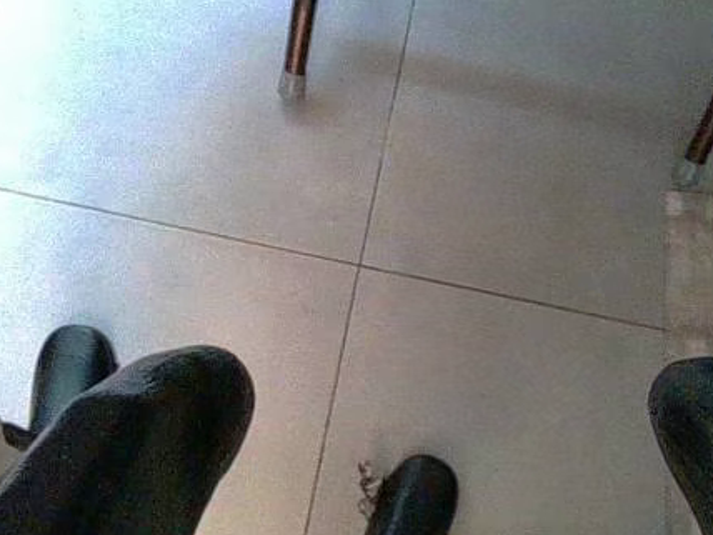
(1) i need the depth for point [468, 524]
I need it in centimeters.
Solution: 63.0
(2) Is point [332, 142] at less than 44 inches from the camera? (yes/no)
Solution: Yes.
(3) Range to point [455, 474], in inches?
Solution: 25.1
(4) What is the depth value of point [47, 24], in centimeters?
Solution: 69.5
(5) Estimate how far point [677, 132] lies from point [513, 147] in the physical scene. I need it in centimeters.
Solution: 17.8
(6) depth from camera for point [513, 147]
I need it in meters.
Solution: 0.690
